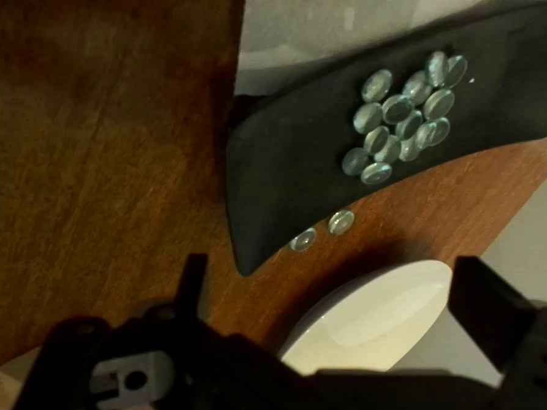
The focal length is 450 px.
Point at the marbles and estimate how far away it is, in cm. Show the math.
Position in the image: (398, 108)
Edge pixels: (383, 115), (410, 100)
Size in the image = √((410 - 383)² + (115 - 100)²) = 31 px
Real size ≈ 1.7 cm
Distance from the camera = focal length · real size / size in the image = 450 · 1.7 / 31 = 24.7 cm
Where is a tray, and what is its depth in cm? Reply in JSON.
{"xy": [298, 162], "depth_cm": 24.1}
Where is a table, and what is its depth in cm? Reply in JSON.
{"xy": [31, 159], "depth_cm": 18.4}
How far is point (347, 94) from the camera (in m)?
0.23
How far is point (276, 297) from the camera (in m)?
0.34
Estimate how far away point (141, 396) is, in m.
0.11
